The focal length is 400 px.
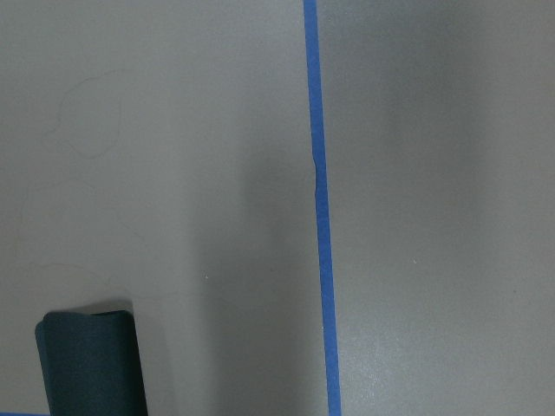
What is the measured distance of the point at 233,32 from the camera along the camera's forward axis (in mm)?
322

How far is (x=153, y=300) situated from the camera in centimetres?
34.3

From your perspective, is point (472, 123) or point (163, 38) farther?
point (163, 38)

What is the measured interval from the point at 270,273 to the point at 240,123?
123 millimetres

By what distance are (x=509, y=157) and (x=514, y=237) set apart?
0.06 m

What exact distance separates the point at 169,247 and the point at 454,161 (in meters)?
0.24

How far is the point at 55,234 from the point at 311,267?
0.23m

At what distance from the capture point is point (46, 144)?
0.36m

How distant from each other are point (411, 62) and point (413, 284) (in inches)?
6.53

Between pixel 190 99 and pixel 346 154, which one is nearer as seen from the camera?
pixel 346 154

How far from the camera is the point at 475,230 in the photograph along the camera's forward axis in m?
0.29

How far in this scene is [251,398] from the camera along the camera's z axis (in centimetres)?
32.8

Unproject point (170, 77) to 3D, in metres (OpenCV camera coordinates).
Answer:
(-0.089, -0.108, 0.333)

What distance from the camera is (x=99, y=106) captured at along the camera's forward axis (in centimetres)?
34.6

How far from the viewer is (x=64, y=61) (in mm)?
351

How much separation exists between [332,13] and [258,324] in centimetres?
25.2

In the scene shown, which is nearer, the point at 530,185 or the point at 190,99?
the point at 530,185

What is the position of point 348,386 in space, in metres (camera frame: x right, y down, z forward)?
(0.055, 0.140, 0.312)

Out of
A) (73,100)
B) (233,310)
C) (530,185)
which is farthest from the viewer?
(73,100)

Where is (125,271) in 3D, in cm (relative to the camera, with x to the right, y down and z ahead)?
(-13.2, 5.7, 34.7)

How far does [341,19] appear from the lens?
1.002ft

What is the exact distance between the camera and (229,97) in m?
0.32

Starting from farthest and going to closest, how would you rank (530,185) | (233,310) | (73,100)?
(73,100)
(233,310)
(530,185)
